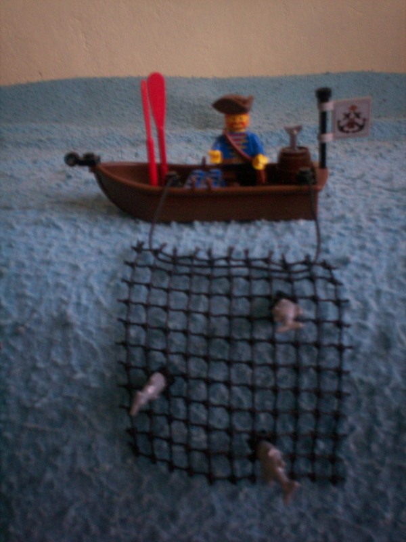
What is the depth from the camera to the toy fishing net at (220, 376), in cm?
22.3
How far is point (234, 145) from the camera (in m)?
0.25
